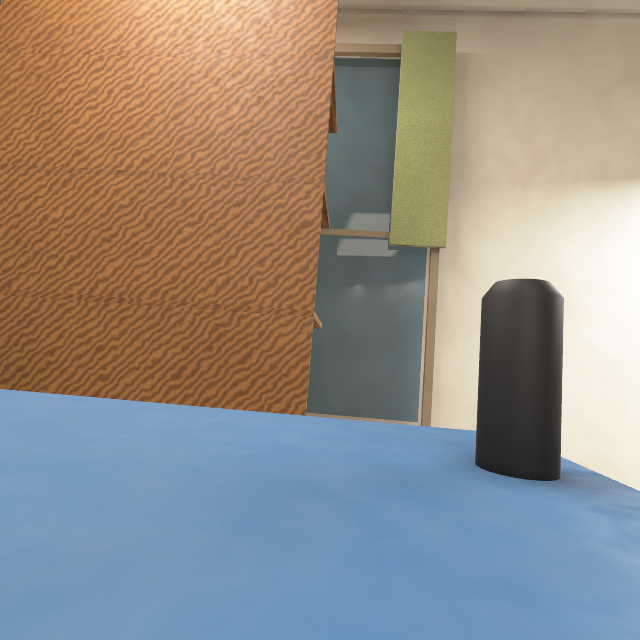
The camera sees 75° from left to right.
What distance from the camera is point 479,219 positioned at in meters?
2.60

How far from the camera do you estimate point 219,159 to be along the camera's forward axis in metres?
1.76

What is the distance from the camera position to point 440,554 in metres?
0.16

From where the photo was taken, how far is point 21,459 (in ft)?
0.79

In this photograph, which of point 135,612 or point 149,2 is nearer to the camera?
point 135,612

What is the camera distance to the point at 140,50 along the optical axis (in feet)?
6.04

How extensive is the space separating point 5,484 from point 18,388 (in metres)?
1.88

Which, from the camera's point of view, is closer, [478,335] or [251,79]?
[251,79]

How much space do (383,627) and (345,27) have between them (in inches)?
132.89

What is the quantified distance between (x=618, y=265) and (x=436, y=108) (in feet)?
4.78

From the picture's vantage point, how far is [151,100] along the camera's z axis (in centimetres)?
181.1

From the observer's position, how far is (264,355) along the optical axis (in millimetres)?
1664

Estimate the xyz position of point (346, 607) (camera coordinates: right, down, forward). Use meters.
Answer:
(0.008, 0.083, 0.120)

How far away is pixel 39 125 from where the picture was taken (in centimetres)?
183.4

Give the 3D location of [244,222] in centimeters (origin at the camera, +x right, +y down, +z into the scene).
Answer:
(-31.3, -40.4, 172.7)

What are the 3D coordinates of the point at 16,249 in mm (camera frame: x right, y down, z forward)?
(-1297, -301, 1780)

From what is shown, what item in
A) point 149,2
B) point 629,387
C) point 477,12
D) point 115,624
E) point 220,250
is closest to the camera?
point 115,624

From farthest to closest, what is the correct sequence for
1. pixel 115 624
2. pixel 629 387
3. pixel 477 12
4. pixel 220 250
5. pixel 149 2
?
pixel 477 12 → pixel 629 387 → pixel 149 2 → pixel 220 250 → pixel 115 624

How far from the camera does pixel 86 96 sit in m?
1.83

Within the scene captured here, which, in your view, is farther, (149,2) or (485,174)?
(485,174)

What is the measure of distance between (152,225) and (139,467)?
1.69 metres

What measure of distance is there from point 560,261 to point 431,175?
0.95 meters

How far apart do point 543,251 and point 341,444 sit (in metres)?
2.63
